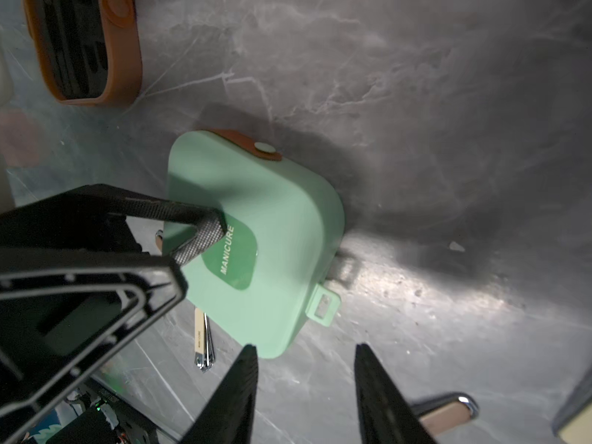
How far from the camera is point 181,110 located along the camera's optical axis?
166 mm

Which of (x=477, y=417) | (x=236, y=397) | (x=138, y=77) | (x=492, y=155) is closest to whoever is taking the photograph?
(x=236, y=397)

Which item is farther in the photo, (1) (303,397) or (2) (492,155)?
(1) (303,397)

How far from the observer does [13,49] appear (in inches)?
10.04

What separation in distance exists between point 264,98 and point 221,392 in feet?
0.418

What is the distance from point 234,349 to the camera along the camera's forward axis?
0.202 metres

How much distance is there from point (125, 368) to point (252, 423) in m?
0.324

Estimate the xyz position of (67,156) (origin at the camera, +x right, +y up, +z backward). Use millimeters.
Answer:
(-239, 64, -256)

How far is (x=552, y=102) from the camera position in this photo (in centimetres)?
8.7

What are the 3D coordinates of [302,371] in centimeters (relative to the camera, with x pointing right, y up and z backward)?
(0.4, -9.6, -17.3)

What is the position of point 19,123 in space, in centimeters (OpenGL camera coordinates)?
(-33.3, 11.0, -29.2)

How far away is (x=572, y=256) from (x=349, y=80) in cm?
10.9

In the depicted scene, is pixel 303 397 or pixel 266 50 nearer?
pixel 266 50

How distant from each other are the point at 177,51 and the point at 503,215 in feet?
0.636

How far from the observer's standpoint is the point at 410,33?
10.0 centimetres

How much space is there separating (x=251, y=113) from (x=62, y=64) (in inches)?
6.95

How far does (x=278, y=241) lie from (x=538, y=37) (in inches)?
4.60

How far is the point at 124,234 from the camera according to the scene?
0.458 ft

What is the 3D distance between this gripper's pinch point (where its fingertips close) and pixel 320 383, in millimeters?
90

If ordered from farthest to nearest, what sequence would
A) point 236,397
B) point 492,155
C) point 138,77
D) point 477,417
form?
point 138,77
point 477,417
point 492,155
point 236,397

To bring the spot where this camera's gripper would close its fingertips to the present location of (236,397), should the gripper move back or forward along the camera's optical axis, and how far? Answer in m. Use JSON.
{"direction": "back", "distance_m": 0.019}

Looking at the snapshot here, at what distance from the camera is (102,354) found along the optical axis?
0.094 metres

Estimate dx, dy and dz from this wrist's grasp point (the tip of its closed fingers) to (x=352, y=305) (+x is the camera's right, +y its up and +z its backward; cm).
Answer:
(3.3, 0.5, -4.7)

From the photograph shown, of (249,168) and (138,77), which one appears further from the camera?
(138,77)

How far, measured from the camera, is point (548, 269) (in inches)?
3.90

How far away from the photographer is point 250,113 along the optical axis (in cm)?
14.3

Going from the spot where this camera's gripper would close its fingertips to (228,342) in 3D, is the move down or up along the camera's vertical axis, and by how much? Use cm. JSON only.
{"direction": "down", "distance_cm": 4.3}
